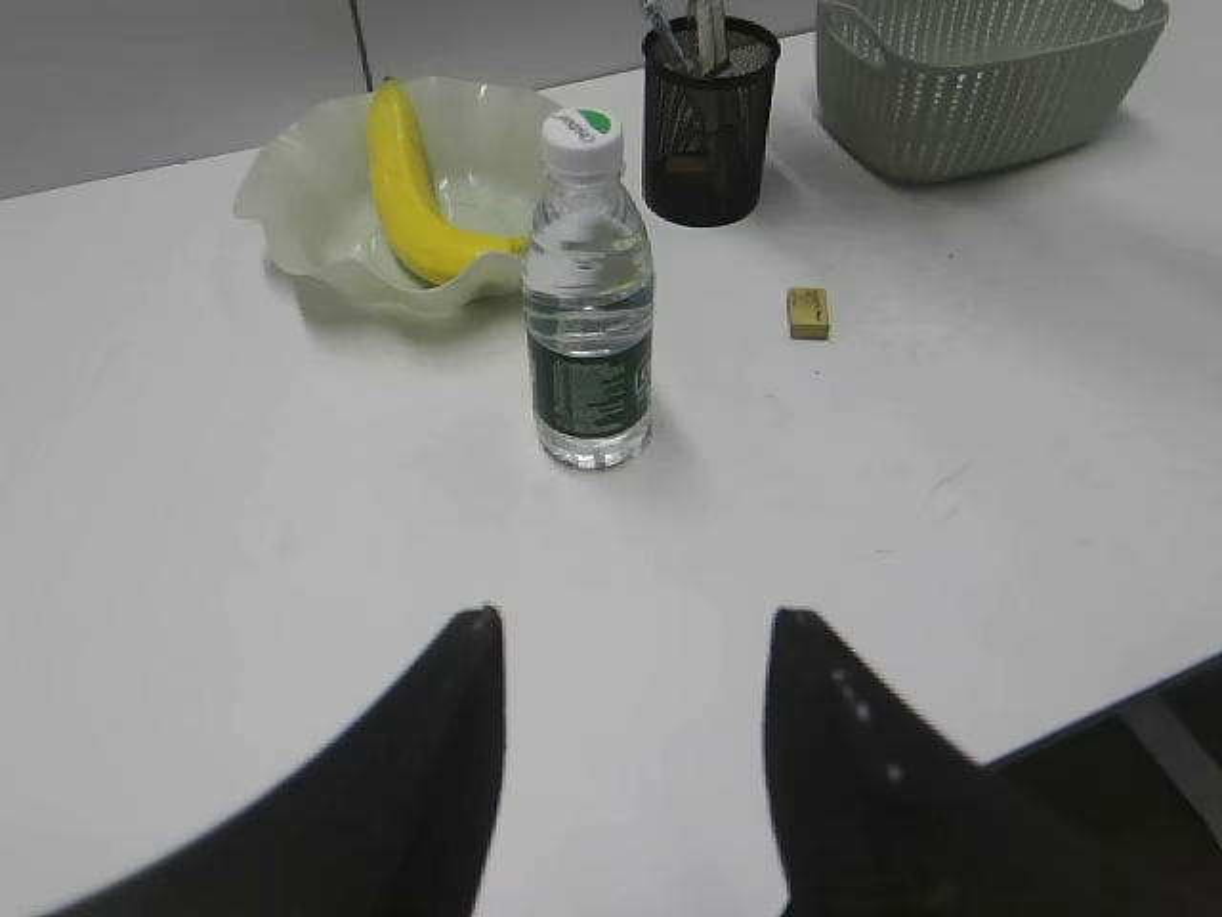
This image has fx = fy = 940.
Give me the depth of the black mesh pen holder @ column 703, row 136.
About 55.3cm
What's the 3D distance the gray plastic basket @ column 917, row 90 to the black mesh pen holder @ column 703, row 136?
About 13.3cm
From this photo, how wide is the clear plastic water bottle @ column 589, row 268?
About 5.3cm
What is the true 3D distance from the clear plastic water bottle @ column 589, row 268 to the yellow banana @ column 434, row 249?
About 18.9cm
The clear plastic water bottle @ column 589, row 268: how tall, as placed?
About 17.0cm
